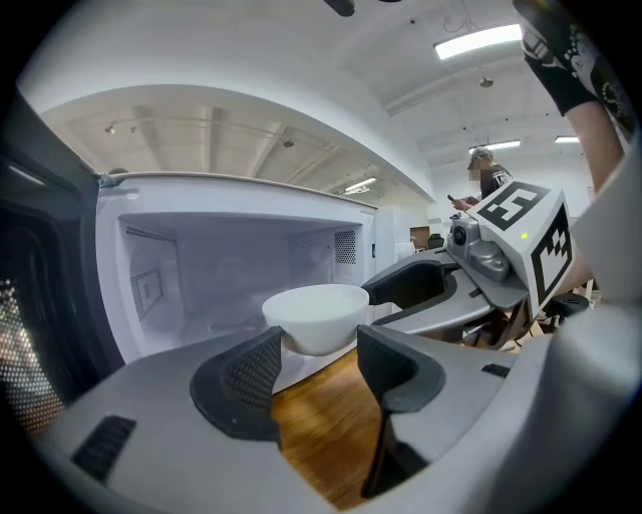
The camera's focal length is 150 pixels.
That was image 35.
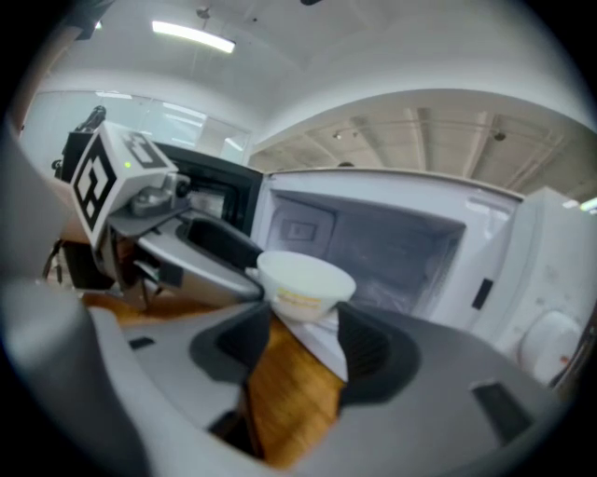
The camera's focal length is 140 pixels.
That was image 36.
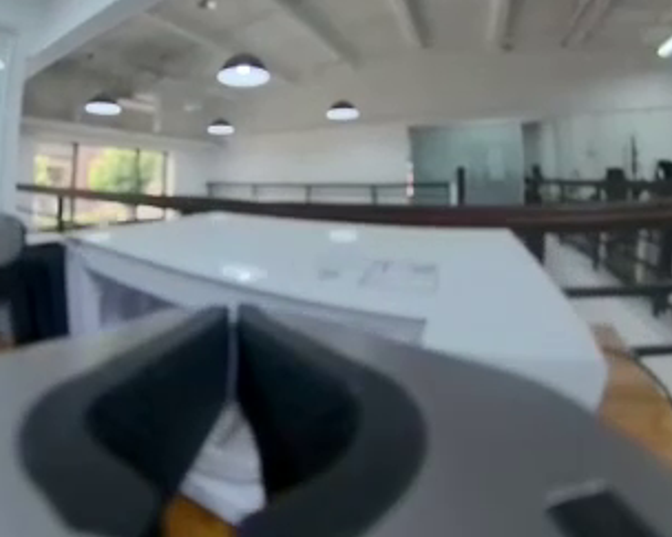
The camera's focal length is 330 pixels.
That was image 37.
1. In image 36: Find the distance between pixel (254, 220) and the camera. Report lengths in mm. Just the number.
272
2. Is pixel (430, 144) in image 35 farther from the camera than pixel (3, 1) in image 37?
yes
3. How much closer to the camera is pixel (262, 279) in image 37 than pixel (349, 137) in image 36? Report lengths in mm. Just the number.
2842
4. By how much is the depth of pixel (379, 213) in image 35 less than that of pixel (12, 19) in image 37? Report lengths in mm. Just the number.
1062
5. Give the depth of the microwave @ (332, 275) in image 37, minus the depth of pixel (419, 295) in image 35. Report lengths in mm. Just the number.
87
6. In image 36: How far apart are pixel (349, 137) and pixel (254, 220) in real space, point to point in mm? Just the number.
3984
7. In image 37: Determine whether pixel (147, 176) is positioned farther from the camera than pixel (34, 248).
yes
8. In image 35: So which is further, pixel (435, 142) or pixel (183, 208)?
pixel (435, 142)
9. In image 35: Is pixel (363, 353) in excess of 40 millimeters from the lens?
yes
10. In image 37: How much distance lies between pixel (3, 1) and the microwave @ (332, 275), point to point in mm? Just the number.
3462
